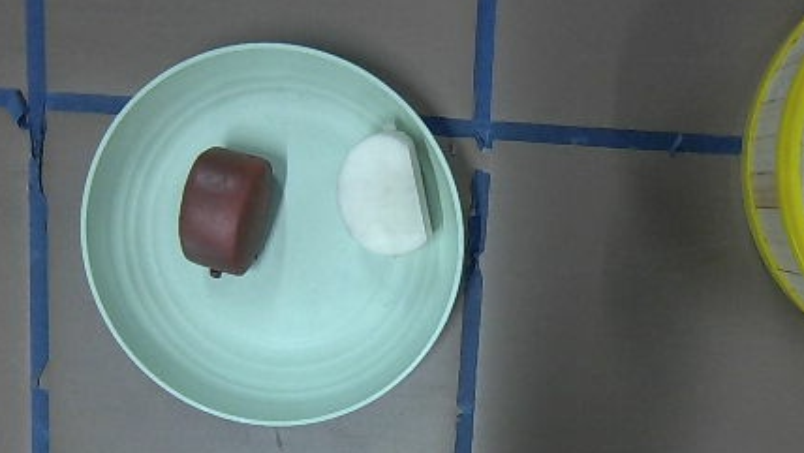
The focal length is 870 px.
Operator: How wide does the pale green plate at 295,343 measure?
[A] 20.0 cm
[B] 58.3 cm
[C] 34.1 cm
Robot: [A] 20.0 cm
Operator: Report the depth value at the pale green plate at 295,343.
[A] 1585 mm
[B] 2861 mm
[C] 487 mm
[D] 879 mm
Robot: [C] 487 mm
